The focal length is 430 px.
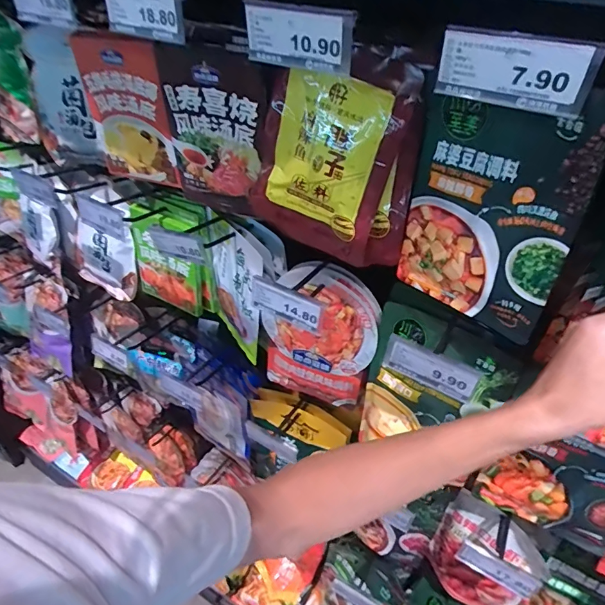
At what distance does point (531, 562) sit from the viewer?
2.220 ft

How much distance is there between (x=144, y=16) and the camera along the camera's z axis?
1.281ft

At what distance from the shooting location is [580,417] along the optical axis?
0.307 metres

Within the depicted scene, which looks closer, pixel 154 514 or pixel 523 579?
pixel 154 514

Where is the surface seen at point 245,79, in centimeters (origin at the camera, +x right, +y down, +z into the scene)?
(-6.3, -24.7, 47.9)

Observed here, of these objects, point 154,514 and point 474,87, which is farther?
point 474,87

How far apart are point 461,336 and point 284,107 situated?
342 millimetres

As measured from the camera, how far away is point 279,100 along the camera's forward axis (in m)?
0.487

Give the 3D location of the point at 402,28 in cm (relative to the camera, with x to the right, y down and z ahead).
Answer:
(13.5, -36.9, 58.4)

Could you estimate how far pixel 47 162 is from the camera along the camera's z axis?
0.831 meters

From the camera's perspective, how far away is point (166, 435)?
1138 millimetres

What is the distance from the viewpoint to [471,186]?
423 mm

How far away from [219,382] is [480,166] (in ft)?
2.124

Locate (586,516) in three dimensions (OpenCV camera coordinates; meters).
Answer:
(0.350, 0.263, 0.534)

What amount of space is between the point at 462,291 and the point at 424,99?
202 millimetres

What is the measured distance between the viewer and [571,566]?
2.255 feet

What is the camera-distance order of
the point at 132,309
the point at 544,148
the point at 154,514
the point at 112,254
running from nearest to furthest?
the point at 154,514, the point at 544,148, the point at 112,254, the point at 132,309

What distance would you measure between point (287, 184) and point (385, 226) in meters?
0.127

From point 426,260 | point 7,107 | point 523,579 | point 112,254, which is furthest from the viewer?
point 112,254

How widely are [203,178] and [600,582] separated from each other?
857 millimetres

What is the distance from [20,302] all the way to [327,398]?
2.828 ft

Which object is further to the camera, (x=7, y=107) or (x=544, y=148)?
(x=7, y=107)

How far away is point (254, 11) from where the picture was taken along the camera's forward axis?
1.148 feet
